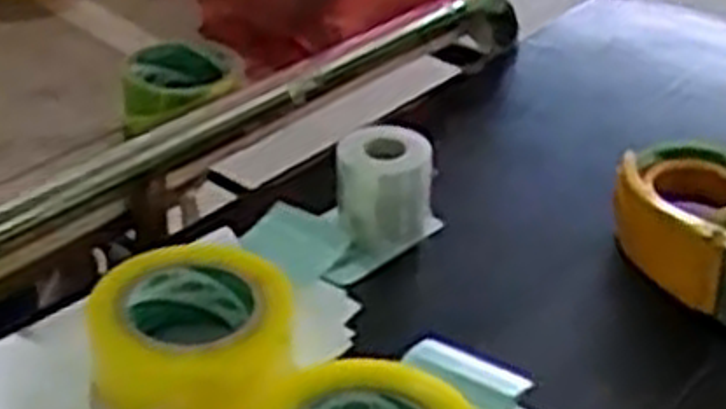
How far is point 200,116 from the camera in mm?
967

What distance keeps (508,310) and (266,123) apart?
270 millimetres

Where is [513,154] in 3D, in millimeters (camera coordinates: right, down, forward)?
(124, -41, 1046)

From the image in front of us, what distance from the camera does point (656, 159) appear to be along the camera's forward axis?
0.937m

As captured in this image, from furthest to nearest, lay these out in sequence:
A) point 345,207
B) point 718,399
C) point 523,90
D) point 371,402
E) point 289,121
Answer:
point 523,90
point 289,121
point 345,207
point 718,399
point 371,402

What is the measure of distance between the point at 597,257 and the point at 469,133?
21.0 centimetres

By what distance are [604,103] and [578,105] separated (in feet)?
0.077

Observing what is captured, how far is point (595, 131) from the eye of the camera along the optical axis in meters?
1.069

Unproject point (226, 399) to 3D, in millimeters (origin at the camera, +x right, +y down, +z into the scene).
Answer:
(-82, 117, 761)

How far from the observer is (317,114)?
105.9cm

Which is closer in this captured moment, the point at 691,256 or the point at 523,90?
the point at 691,256

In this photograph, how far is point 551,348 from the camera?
835 millimetres

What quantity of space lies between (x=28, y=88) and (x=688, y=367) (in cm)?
60.0

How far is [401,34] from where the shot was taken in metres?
1.071

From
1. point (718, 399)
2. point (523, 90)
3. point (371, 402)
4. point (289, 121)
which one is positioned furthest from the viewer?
point (523, 90)

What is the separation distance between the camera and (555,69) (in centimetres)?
116.9

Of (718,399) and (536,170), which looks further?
(536,170)

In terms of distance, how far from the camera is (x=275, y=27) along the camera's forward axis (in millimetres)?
1162

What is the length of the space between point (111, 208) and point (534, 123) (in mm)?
381

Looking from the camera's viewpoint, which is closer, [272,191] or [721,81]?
[272,191]

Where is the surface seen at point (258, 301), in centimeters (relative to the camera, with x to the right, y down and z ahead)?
(-6.7, 6.2, 80.5)

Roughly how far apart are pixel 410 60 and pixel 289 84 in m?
0.142

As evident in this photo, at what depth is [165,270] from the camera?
82.2cm
